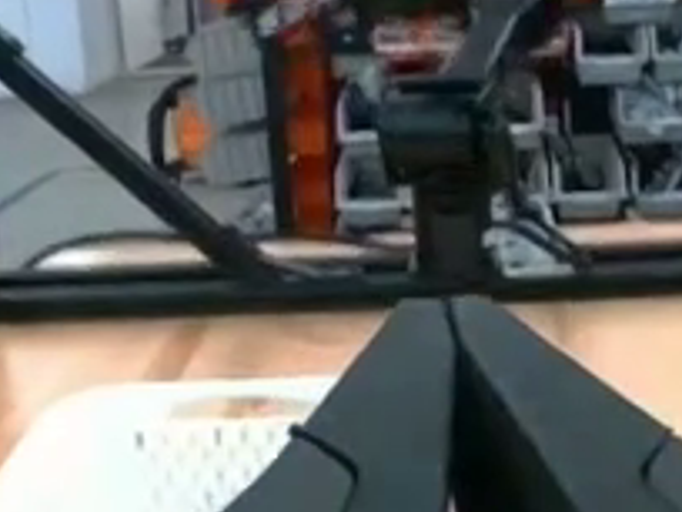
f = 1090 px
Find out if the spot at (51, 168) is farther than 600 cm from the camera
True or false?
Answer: false
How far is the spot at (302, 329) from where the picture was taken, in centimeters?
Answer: 70.0 cm
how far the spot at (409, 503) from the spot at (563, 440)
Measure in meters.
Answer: 0.014 m
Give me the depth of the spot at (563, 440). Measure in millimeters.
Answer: 75 mm
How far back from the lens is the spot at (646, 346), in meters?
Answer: 0.640 m
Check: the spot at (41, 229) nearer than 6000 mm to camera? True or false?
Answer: true
